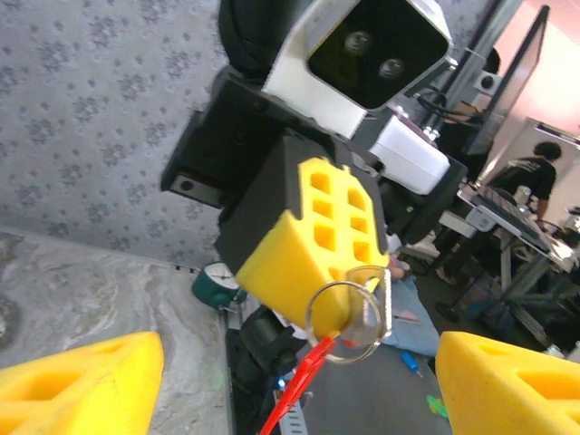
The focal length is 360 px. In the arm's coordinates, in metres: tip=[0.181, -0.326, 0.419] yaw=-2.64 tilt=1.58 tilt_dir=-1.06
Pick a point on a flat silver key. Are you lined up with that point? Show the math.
Flat silver key: at (378, 294)
Where the gripper would land if it went straight down: below the image
Error right in the image ≈ 0.018 m
Error up in the image ≈ 0.015 m
Image right, in the arm's axes = (cos(yaw), sin(yaw)) = (cos(-2.64), sin(-2.64)) = (-0.877, -0.481)
Image up, in the arm's axes = (-sin(yaw), cos(yaw)) = (0.481, -0.877)
Move = error right * image right + error up * image up = 0.018 * (-0.877, -0.481) + 0.015 * (0.481, -0.877) = (-0.009, -0.022) m
New position = tip + move = (0.181, -0.326) + (-0.009, -0.022) = (0.172, -0.348) m
Distance to move = sqrt((-0.009)^2 + (-0.022)^2) = 0.024 m
Lined up (within 0.02 m)? 0.024 >= 0.02, so no
